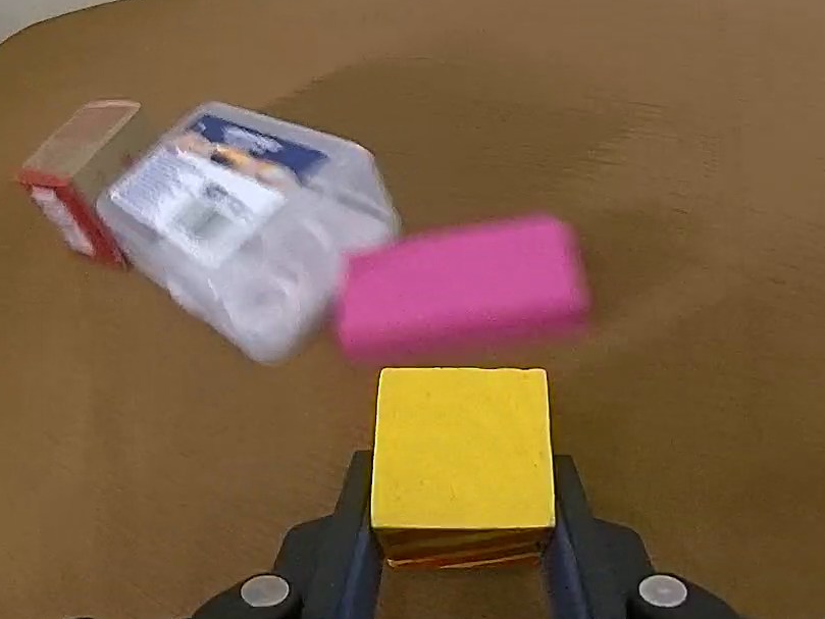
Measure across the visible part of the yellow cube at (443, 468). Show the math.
True span: about 2.9 cm
Edges: (373, 468), (552, 468)
Apparent span = 552 - 373 = 179 px
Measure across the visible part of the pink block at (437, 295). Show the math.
True span: about 5.9 cm
Edges: (335, 312), (584, 272)
Apparent span = sqrt((584 - 335)^2 + (312 - 272)^2) = 252 px
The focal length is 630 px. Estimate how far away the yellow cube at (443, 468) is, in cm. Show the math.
Depth = focal length * true span / apparent span = 630 * 2.9 / 179 = 10.2 cm
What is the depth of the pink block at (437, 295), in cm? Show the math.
Depth = focal length * true span / apparent span = 630 * 5.9 / 252 = 14.8 cm
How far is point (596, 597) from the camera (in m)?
0.077
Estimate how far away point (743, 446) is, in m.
0.124
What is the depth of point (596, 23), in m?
0.247
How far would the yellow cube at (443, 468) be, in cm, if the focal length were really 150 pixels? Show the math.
Depth = focal length * true span / apparent span = 150 * 2.9 / 179 = 2.4 cm
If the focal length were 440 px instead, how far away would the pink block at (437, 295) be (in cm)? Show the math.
Depth = focal length * true span / apparent span = 440 * 5.9 / 252 = 10.3 cm
